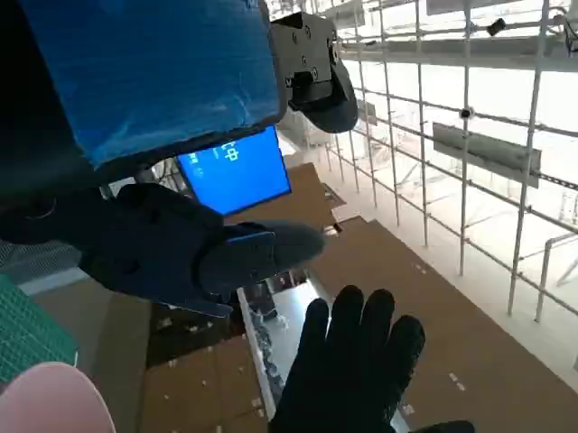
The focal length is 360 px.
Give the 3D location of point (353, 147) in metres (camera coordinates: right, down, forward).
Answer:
(0.879, -0.958, 4.750)

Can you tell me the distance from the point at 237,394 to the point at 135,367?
2.536 ft

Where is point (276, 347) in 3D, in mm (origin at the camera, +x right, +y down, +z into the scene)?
(-92, 1059, 2899)

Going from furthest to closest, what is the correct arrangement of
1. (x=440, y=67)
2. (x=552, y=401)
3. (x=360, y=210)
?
(x=360, y=210) > (x=440, y=67) > (x=552, y=401)

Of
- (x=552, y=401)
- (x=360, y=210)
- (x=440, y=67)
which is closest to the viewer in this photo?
(x=552, y=401)

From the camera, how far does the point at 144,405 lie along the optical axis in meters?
2.351

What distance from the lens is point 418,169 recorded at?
3822mm

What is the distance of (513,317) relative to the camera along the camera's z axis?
2.731 meters

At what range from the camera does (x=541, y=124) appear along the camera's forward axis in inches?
93.62

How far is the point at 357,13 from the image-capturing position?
3856mm

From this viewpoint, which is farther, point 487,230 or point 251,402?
point 487,230

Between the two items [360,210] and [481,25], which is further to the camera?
[360,210]

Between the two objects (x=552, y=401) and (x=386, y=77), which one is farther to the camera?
(x=386, y=77)

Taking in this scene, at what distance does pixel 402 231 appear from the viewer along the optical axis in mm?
4000

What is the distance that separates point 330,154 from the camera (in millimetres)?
5313

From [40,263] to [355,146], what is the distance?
4.103 m

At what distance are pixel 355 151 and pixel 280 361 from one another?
3.043m

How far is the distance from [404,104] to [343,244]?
1.597 metres

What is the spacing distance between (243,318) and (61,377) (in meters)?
2.788

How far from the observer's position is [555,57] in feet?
6.823

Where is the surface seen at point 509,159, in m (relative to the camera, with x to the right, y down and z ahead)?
(1.695, -0.456, 2.683)

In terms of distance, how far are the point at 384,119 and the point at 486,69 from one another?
4.906ft

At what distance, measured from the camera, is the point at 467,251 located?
3399 millimetres
